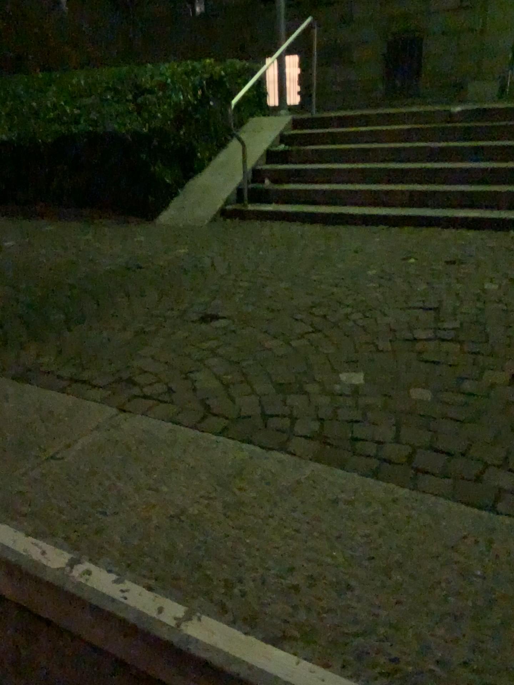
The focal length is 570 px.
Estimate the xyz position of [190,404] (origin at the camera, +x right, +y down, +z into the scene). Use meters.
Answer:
(-0.23, 0.24, 1.97)

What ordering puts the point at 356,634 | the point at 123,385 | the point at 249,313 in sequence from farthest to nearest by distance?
the point at 249,313, the point at 123,385, the point at 356,634

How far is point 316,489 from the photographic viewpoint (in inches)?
58.4

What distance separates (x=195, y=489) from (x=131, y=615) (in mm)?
406

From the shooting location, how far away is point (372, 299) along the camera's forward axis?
291 centimetres

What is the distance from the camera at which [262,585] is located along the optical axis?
1188mm

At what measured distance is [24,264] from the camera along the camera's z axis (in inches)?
156

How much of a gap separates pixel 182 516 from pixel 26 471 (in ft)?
1.73

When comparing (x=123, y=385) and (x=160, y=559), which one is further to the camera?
(x=123, y=385)

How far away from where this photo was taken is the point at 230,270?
3.58 m

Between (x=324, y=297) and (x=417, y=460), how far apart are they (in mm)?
1503

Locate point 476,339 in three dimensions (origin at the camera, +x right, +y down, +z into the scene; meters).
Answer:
(0.92, 0.02, 2.37)

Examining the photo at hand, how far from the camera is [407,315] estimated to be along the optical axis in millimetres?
2672

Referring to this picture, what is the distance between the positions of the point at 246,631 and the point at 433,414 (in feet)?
3.34

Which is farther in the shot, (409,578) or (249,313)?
(249,313)

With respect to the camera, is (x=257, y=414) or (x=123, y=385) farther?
(x=123, y=385)

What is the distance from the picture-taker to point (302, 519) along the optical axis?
1378 mm

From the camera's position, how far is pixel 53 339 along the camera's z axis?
2617mm

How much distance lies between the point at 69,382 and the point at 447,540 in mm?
1478

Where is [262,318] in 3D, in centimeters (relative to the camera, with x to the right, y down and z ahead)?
(3, -8, 274)

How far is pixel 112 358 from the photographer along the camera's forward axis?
238 centimetres

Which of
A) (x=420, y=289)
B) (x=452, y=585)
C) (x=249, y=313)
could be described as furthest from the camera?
(x=420, y=289)

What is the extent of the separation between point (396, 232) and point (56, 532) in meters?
3.68
